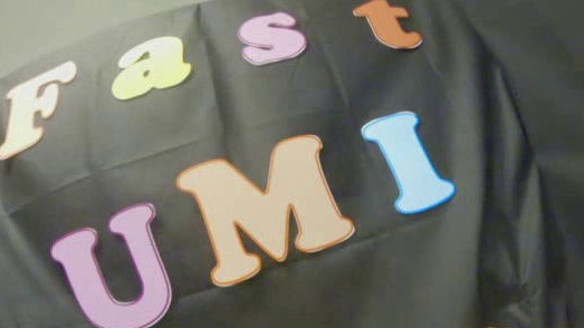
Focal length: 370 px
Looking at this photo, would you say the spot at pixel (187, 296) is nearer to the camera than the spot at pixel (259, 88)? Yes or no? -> Yes
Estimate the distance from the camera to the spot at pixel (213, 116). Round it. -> Roughly 94 centimeters from the viewpoint.
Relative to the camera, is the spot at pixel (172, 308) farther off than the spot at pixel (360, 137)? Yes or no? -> No
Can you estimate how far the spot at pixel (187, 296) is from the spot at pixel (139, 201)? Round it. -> Estimated: 28 centimeters.
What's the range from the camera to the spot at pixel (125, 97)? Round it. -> Roughly 93 centimeters from the viewpoint.
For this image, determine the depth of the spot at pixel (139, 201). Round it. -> The camera is 84 centimeters from the spot at pixel (139, 201).
